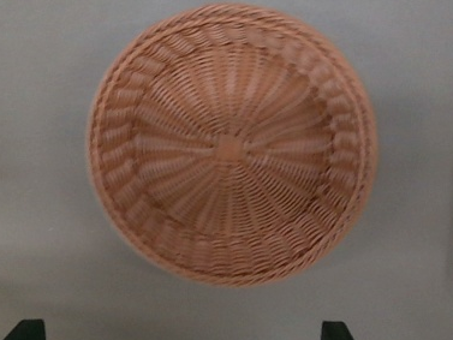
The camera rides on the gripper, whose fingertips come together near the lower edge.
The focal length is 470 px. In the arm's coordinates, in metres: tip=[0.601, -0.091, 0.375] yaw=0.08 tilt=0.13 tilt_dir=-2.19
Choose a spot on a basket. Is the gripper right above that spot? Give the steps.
Basket: at (231, 143)
Going straight down, the gripper lands at: (235, 142)
Error right in the image ~ -0.004 m
Error up in the image ~ -0.002 m
Image right, in the arm's axes = (cos(yaw), sin(yaw)) = (cos(0.08), sin(0.08)) = (0.997, 0.080)
Image up, in the arm's axes = (-sin(yaw), cos(yaw)) = (-0.080, 0.997)
Move = error right * image right + error up * image up = -0.004 * (0.997, 0.080) + (-0.002) * (-0.080, 0.997) = (-0.004, -0.002) m
Goal = tip + move = (0.601, -0.091) + (-0.004, -0.002) = (0.597, -0.093) m
Length of the move = sqrt((-0.004)**2 + (-0.002)**2) = 0.004 m
Lined up (within 0.02 m)? 0.004 < 0.02, so yes
